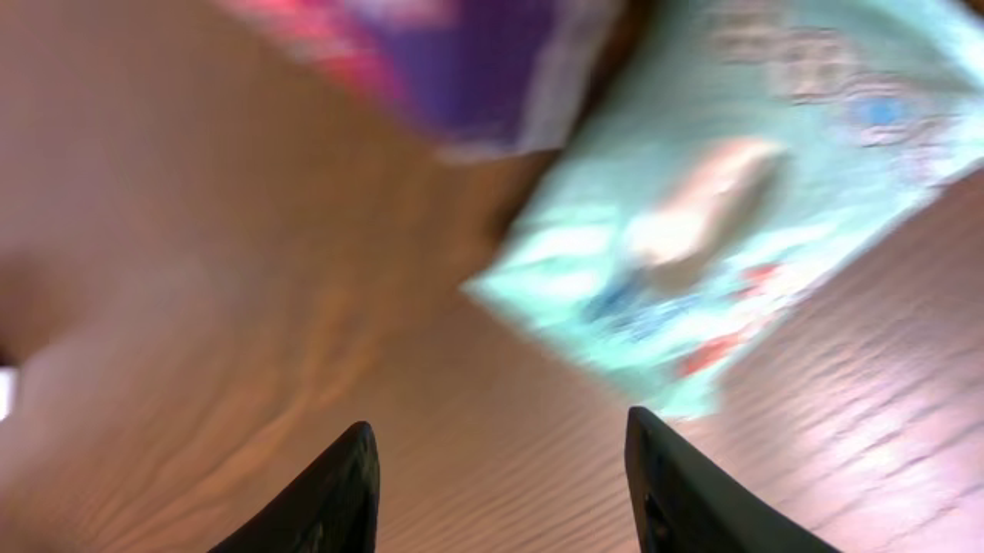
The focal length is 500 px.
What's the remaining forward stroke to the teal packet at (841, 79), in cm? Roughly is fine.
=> 6
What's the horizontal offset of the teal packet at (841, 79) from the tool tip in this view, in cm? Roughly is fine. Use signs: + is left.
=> -8
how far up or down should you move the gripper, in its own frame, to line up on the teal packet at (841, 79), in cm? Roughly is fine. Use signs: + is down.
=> -6
